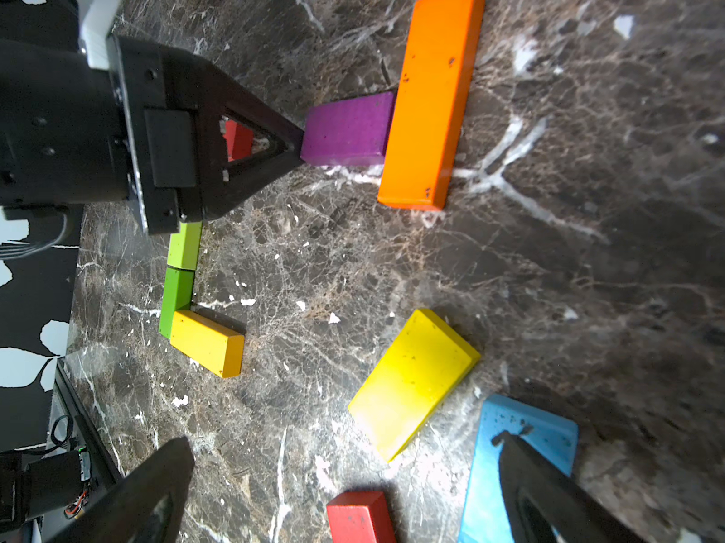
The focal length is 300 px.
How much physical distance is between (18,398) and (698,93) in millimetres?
935

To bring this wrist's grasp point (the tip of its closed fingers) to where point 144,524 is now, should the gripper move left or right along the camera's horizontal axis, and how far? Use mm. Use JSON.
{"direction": "left", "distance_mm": 47}

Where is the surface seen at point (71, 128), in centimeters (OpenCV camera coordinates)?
(-11.0, -5.0, 10.7)

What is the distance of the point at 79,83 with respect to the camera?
4.30 inches

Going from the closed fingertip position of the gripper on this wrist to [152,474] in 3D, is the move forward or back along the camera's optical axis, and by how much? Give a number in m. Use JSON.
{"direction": "back", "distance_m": 0.021}

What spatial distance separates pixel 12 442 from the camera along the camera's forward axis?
1.765 feet

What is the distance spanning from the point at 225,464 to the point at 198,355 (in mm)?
82

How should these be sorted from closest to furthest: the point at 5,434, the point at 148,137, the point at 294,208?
the point at 148,137, the point at 294,208, the point at 5,434

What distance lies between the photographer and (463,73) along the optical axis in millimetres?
136

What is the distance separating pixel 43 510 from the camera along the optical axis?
13.50 inches

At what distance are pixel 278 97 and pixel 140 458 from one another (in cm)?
37.3

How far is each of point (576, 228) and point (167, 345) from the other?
0.341 metres

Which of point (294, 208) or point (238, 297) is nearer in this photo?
point (294, 208)

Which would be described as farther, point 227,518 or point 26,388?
point 26,388

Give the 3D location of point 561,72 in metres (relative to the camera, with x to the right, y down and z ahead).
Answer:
(0.076, -0.071, 0.125)

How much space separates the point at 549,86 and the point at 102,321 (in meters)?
0.567

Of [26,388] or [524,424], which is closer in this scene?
[524,424]

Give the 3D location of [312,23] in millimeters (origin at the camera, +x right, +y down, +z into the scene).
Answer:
(-35, -158, 209)

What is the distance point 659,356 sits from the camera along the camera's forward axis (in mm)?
103

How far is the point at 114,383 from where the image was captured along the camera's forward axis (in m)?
0.378

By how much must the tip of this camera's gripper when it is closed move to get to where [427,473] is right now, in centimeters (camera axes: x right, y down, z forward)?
(3.6, 3.4, 4.7)

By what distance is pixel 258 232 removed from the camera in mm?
226

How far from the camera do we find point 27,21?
48.4 centimetres

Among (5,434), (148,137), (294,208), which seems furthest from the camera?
(5,434)

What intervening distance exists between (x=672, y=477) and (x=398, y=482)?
0.098 meters

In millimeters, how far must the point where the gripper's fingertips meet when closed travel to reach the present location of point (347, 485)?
90

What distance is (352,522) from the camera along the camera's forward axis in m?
0.143
